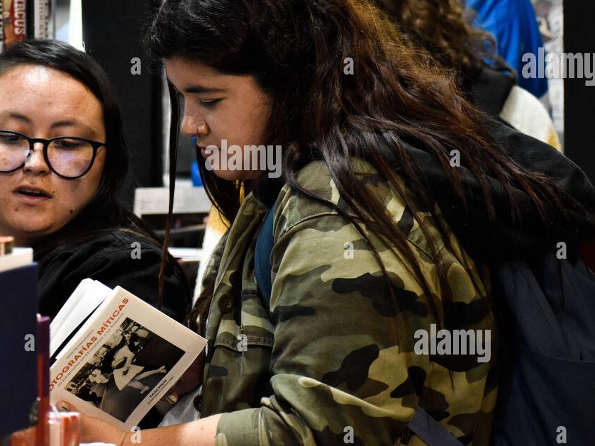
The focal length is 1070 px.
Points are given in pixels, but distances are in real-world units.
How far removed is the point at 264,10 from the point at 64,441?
79cm

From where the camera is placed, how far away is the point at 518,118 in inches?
119

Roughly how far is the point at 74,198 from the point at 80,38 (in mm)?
1380

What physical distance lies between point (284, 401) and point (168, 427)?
0.24 meters

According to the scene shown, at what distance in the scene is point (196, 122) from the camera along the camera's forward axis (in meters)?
1.85

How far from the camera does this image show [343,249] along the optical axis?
161 cm

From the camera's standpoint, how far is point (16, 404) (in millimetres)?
1322

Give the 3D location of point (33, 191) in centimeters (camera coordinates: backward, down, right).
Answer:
(-232, -7, -58)

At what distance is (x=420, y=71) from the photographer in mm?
1955

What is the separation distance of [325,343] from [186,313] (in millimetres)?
774

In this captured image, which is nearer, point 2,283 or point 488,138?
point 2,283

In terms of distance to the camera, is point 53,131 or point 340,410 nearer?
point 340,410

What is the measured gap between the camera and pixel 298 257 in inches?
64.3

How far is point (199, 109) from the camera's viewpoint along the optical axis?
185 centimetres

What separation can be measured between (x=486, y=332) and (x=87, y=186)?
1037mm

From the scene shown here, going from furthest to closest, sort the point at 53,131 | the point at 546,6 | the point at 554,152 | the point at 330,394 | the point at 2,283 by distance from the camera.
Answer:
1. the point at 546,6
2. the point at 53,131
3. the point at 554,152
4. the point at 330,394
5. the point at 2,283

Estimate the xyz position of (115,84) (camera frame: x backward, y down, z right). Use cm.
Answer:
(-355, -46, -61)

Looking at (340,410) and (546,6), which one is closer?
(340,410)

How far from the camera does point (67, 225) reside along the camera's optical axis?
239 centimetres

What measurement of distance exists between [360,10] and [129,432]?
2.78ft

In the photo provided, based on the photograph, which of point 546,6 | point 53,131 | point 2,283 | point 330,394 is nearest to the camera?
point 2,283

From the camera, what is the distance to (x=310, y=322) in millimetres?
1597

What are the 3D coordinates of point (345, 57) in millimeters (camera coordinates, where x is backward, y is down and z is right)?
(-1837, -283, 82)
